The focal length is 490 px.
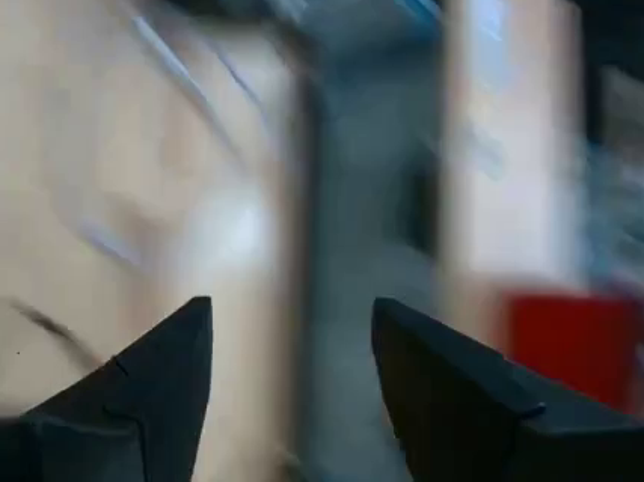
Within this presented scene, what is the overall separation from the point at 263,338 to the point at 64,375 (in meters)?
0.157

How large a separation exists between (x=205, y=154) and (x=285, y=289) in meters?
0.130

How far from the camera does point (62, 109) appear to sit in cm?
23.8

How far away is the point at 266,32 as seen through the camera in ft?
1.209

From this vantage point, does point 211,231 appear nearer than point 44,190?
No

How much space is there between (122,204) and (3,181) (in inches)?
2.59

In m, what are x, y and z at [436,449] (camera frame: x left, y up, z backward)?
(-0.018, -0.033, -0.081)

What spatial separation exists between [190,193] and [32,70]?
11.6 cm

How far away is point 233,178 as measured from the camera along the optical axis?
34.1 centimetres

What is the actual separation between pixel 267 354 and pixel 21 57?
0.838 ft

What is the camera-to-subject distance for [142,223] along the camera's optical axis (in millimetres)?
280

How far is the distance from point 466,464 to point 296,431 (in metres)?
0.357

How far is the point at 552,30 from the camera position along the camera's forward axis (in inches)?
35.43

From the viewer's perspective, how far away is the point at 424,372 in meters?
0.084

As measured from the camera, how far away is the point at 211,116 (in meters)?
0.324

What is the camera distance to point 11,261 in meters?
0.218

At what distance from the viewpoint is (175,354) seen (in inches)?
2.91

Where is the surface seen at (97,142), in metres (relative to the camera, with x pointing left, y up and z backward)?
(0.123, 0.054, -0.255)

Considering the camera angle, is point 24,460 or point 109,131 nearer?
point 24,460

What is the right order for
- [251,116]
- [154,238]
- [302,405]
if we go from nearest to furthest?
[154,238] → [251,116] → [302,405]

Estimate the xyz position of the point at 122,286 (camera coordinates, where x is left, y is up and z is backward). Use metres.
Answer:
(0.114, -0.026, -0.270)

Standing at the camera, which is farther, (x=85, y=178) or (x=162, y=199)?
(x=162, y=199)

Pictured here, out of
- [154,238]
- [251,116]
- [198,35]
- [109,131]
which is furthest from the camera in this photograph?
[251,116]
